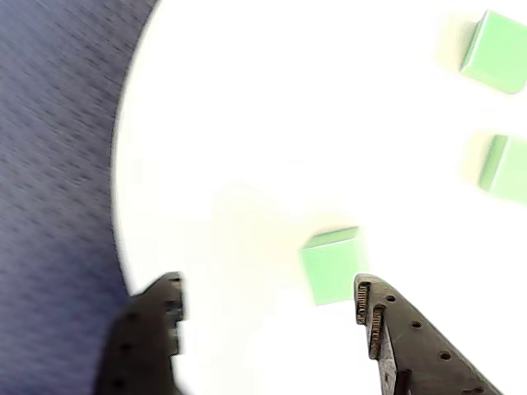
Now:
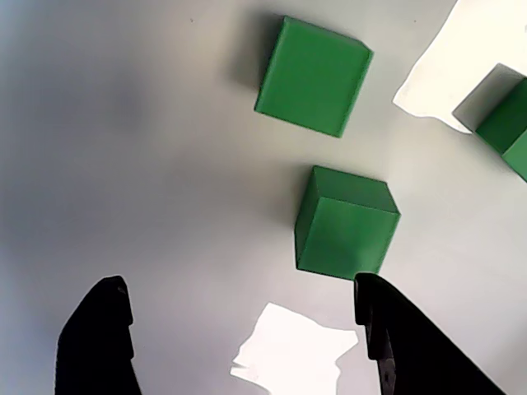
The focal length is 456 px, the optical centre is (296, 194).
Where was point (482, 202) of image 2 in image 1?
out of view
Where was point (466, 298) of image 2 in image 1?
out of view
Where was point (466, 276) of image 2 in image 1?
out of view
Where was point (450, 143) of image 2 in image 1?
out of view
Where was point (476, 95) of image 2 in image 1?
out of view
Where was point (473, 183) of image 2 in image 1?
out of view
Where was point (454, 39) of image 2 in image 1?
out of view
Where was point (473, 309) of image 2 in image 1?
out of view
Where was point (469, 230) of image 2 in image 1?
out of view
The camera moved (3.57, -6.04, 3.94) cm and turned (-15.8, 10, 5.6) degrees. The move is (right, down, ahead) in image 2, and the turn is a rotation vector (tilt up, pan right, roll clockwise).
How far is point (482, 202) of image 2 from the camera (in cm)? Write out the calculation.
In image 1: out of view, so can't triangulate
Depth by eye ≈ 12.9 cm
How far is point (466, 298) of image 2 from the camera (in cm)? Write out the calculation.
In image 1: out of view, so can't triangulate
Depth by eye ≈ 14.1 cm
